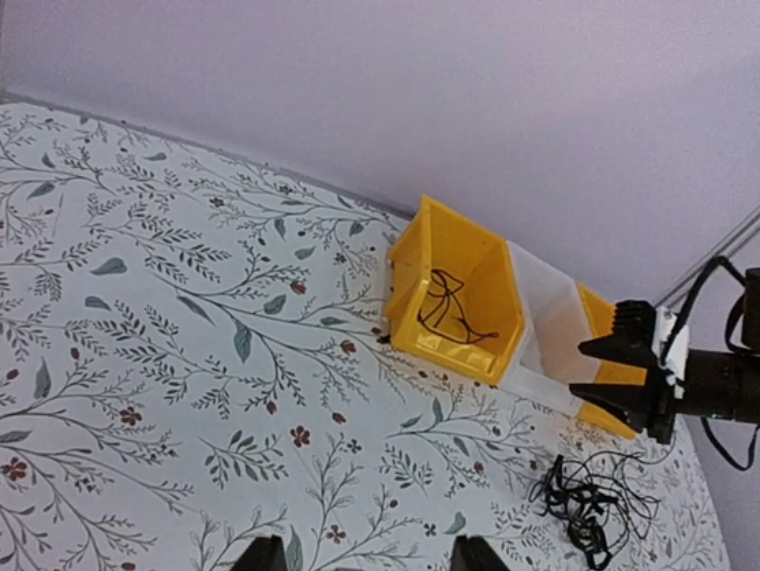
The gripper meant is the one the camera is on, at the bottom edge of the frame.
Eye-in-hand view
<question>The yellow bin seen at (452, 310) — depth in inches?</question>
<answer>20.4</answer>
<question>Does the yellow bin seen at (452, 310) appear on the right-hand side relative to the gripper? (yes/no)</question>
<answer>Yes.</answer>
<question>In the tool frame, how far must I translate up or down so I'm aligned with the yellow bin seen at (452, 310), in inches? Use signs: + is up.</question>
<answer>-4.9</answer>
